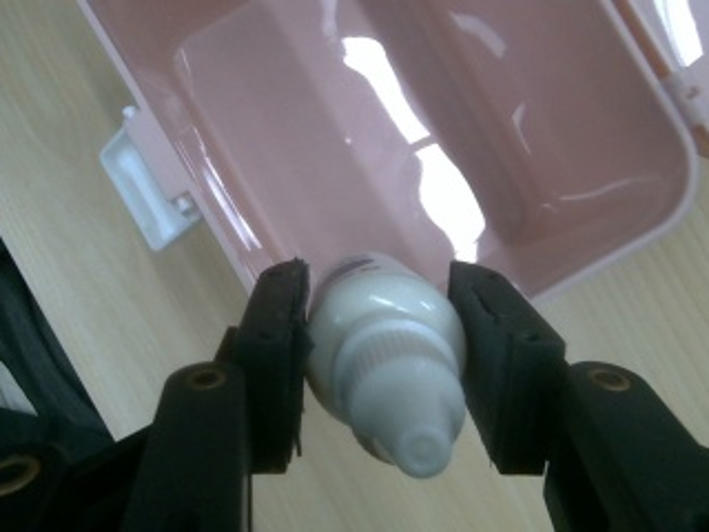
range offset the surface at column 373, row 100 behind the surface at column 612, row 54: 10.9 cm.
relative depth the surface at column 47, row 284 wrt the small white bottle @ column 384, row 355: 20.6 cm.
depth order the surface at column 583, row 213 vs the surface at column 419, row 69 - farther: The surface at column 419, row 69.
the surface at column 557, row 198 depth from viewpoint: 26.6 cm.
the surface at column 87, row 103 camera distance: 28.1 cm.
